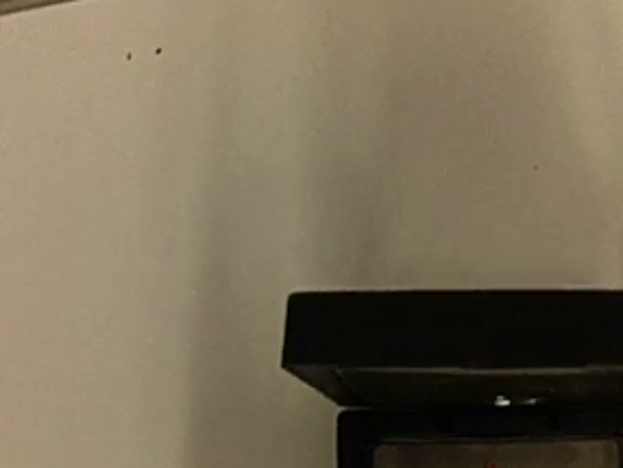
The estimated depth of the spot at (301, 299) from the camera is 99 mm.
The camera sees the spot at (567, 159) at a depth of 182 mm.
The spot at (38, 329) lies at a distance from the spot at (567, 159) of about 143 mm.
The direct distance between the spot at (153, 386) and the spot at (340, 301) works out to 94 mm.
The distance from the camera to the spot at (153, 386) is 177 mm.
